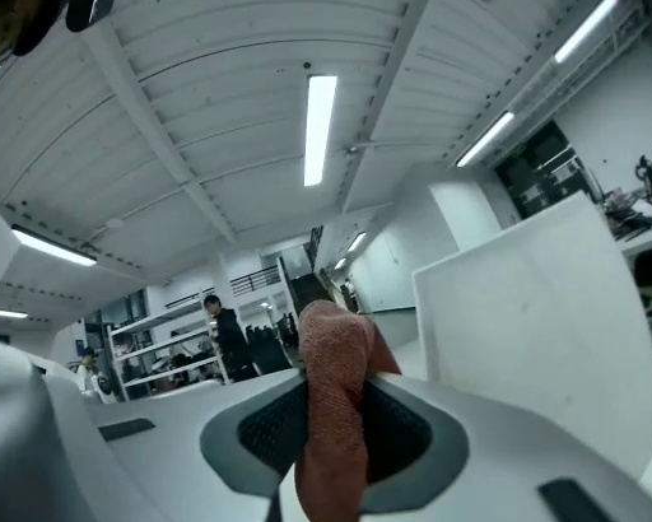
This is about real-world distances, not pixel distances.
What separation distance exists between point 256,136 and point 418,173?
2.578 meters

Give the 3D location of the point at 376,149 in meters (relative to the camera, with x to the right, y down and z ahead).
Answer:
(0.677, -1.551, 2.433)

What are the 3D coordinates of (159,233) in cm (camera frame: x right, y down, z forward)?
(-240.4, -43.6, 231.6)

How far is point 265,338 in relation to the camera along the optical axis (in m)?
2.276

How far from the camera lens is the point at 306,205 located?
3265mm

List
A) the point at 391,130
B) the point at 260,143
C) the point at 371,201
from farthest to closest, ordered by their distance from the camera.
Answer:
the point at 371,201
the point at 391,130
the point at 260,143

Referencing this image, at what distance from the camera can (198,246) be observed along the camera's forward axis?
304.4 centimetres

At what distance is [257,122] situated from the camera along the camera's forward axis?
1585 mm

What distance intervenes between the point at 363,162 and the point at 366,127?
0.469 meters

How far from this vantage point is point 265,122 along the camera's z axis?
1615mm

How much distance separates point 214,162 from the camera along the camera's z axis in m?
1.789

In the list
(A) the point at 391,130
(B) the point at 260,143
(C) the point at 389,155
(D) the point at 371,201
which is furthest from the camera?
(D) the point at 371,201

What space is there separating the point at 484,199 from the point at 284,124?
3.645 meters

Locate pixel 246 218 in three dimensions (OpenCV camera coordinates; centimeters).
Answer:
(-127.5, -69.4, 296.7)

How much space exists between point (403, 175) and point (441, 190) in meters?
0.737

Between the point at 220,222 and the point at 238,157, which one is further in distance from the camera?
the point at 220,222

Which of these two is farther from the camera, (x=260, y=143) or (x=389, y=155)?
(x=389, y=155)

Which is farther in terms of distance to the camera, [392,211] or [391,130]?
[392,211]

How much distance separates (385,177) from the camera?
10.309 feet

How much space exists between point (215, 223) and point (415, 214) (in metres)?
3.287

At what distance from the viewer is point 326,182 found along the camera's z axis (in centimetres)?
285.2

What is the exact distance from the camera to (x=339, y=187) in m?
3.095

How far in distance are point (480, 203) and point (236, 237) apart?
14.613 ft
